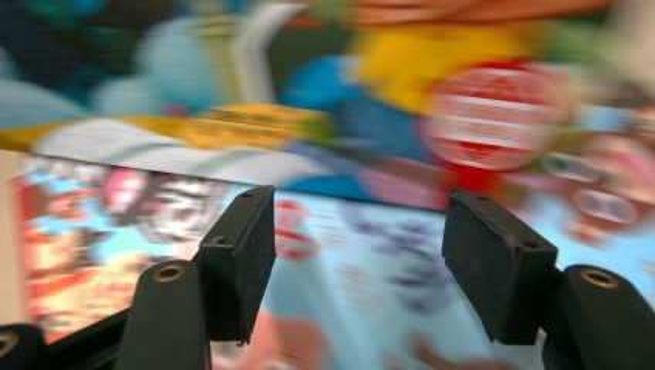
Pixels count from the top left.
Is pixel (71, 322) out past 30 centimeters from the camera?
No

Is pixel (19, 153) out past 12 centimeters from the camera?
Yes

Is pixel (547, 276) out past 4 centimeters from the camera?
Yes

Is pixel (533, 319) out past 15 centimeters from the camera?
No

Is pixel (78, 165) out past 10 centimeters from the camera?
Yes

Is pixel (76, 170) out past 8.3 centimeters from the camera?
Yes

